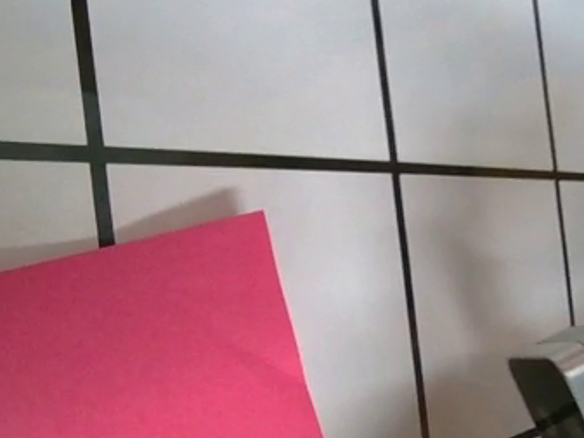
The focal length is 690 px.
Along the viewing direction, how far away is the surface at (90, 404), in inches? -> 5.8
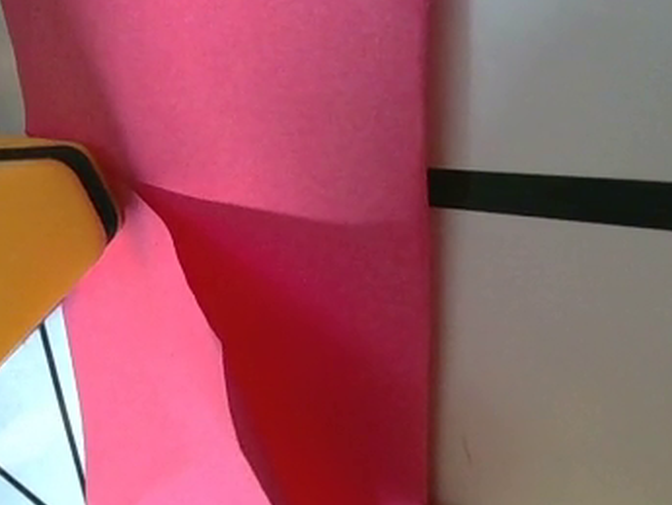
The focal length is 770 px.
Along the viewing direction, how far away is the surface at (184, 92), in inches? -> 4.0
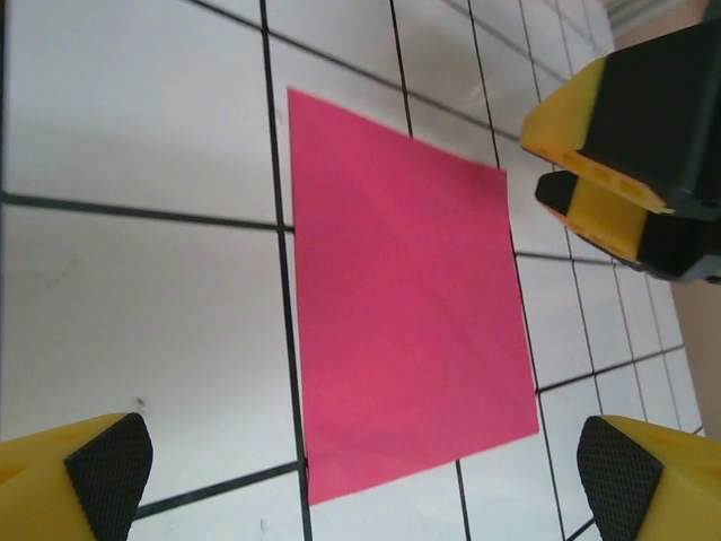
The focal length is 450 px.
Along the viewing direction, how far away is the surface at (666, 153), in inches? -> 5.6
